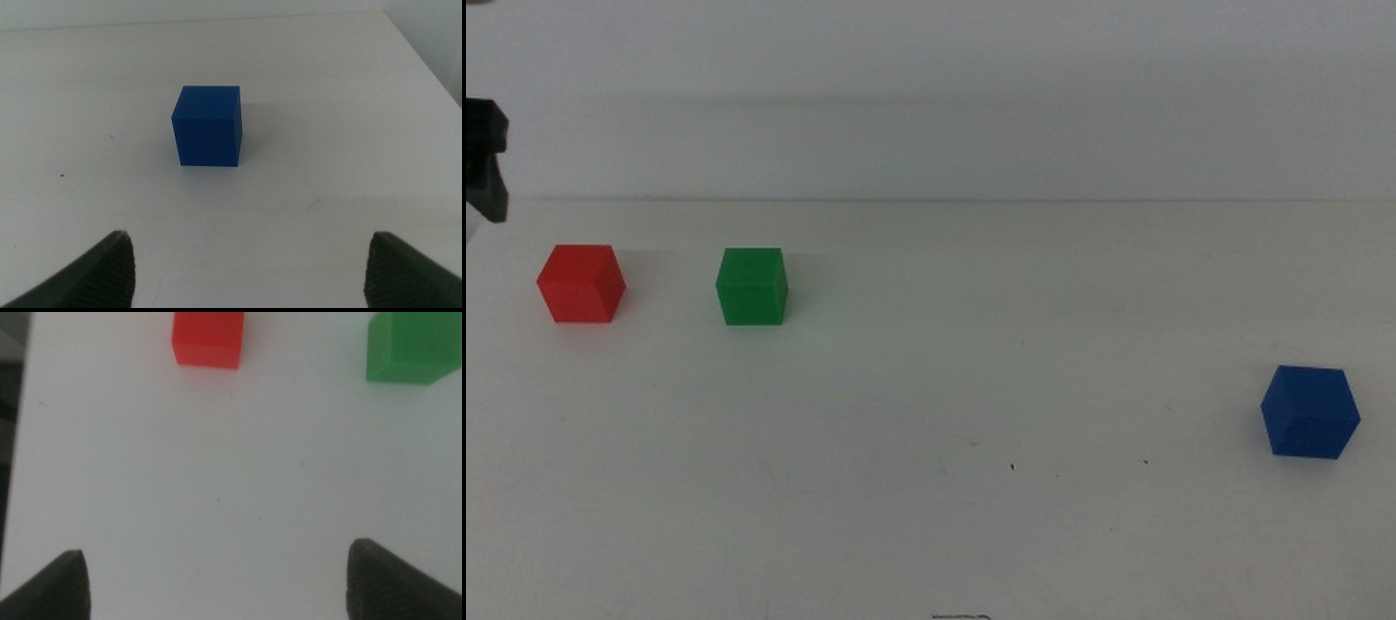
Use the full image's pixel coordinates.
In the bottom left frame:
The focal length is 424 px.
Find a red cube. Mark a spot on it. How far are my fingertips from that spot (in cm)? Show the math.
Where the fingertips would meet: at (225, 571), depth ≈ 11.9 cm
Red cube: at (207, 333), depth ≈ 28.9 cm
Forward = object depth − fingertip depth = 28.9 − 11.9 = 17.0 cm
Right of the fingertips ≈ -0.7 cm
Down from the fingertips ≈ -12.1 cm
Straight-line distance = √(forward² + right² + down²) = √(17.0² + (-0.7)² + (-12.1)²) = 20.9 cm
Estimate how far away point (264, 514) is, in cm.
33.2
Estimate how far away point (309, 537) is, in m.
0.33
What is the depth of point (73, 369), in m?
0.34
